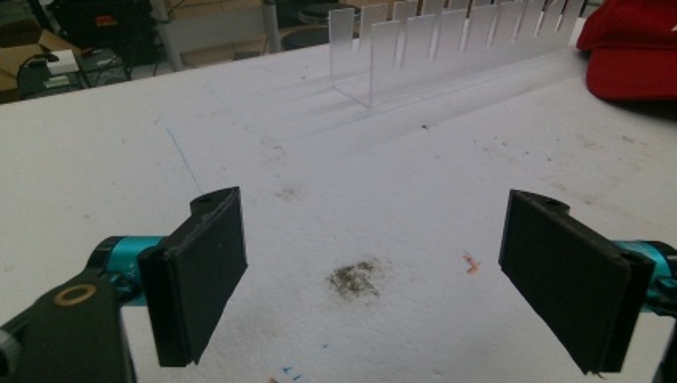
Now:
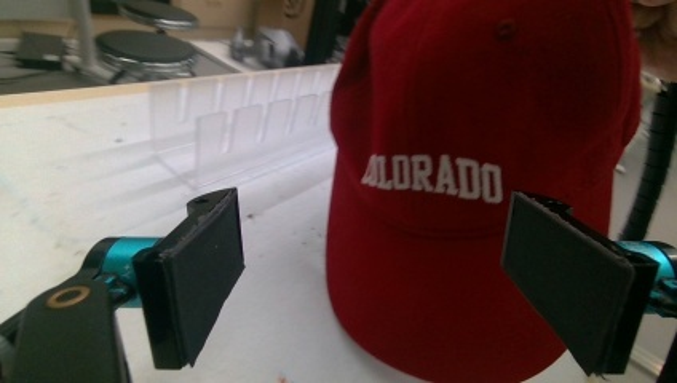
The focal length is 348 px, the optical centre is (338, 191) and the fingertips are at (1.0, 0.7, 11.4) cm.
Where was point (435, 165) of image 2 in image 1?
out of view
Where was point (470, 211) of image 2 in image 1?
out of view
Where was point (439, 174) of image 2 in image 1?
out of view
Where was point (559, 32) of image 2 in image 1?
out of view
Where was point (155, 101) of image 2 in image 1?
[333, 38]
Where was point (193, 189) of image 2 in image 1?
[367, 107]
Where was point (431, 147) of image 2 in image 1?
out of view
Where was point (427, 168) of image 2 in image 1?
out of view
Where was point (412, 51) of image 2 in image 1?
out of view
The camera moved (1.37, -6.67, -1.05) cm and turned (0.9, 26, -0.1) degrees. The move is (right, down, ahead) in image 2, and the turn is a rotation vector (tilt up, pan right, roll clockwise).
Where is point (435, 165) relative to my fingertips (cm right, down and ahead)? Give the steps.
Same point in image 1: out of view, so can't triangulate
Depth by eye: about 16.8 cm
Right of the camera = (x - centre x) * depth / focal length = (435 - 338) * 16.8 / 348 = 4.7 cm
Down from the camera = (y - centre y) * depth / focal length = (165 - 191) * 16.8 / 348 = -1.3 cm
From the fingertips = (right, down, depth) - fingertips = (4.7, -1.3, 16.8) - (1.0, 0.7, 11.4) = (3.7, -2.0, 5.4) cm
Would the fingertips close on that exact spot? no
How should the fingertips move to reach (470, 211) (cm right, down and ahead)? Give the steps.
Same point in image 1: out of view, so can't triangulate
Depth by eye: about 16.6 cm
Right of the camera = (x - centre x) * depth / focal length = (470 - 338) * 16.6 / 348 = 6.3 cm
Down from the camera = (y - centre y) * depth / focal length = (211 - 191) * 16.6 / 348 = 1.0 cm
From the fingertips = (right, down, depth) - fingertips = (6.3, 1.0, 16.6) - (1.0, 0.7, 11.4) = (5.3, 0.3, 5.2) cm
Would the fingertips close on that exact spot? no
